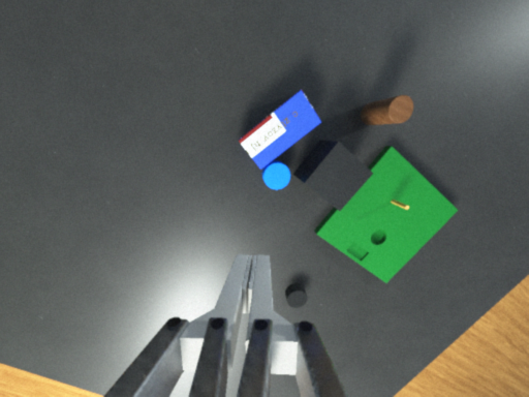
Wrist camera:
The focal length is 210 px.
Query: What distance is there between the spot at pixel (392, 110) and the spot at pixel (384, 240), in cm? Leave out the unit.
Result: 19.1
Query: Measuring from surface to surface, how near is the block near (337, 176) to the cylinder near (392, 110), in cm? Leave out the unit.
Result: 5.2
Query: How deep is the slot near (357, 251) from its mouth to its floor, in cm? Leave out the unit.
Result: 0.4
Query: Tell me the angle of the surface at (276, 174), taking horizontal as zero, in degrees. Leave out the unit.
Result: 0
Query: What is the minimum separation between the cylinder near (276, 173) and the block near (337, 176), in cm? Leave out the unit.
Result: 0.8
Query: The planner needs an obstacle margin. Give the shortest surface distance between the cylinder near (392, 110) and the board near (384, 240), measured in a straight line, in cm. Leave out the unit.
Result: 3.5
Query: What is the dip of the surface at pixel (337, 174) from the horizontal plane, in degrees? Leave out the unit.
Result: 0
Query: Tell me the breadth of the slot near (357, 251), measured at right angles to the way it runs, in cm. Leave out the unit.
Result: 1.8
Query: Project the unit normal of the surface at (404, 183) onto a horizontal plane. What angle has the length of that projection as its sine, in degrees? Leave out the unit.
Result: 0
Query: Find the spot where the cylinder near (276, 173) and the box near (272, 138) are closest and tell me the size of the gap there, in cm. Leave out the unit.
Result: 0.4
